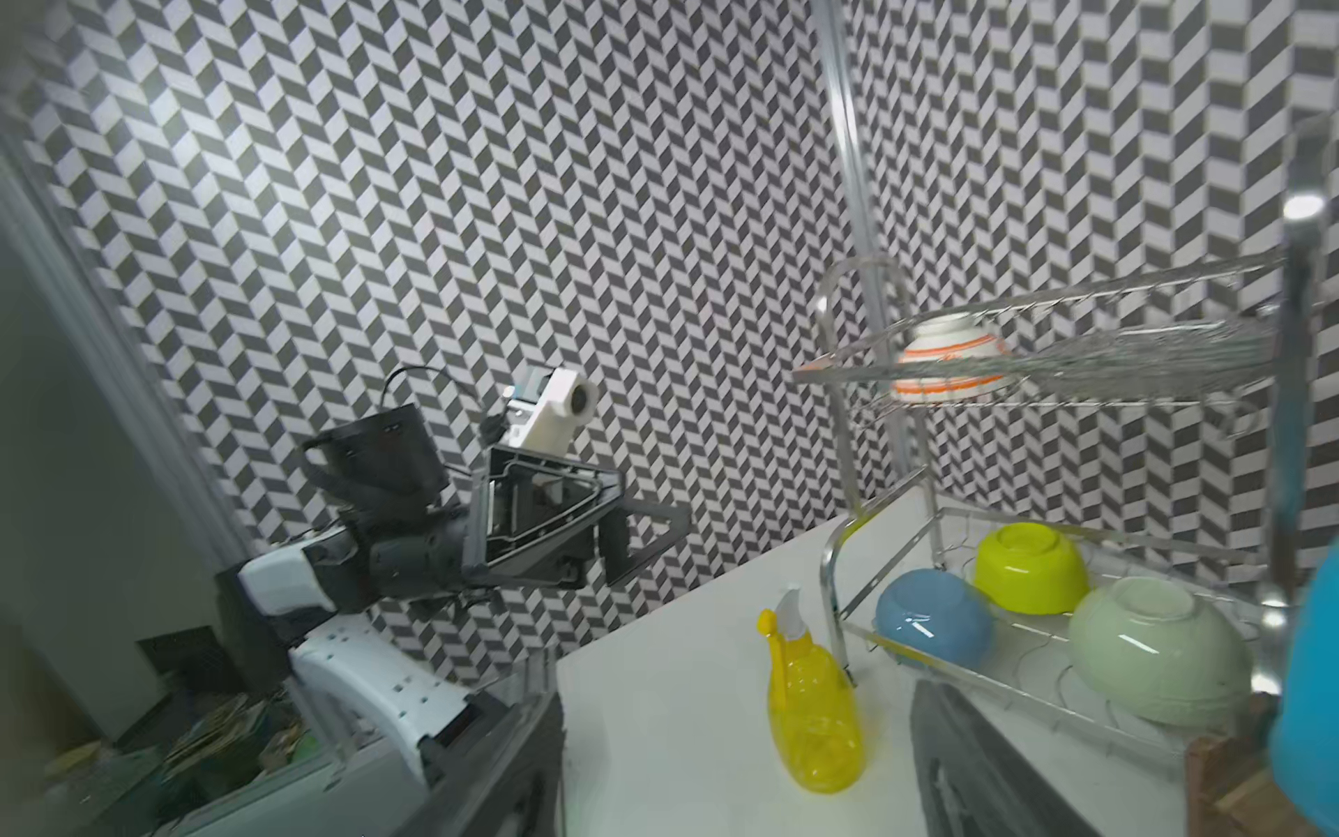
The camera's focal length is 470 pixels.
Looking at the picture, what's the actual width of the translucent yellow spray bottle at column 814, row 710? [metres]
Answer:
0.075m
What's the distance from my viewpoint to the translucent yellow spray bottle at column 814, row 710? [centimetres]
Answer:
39.9cm
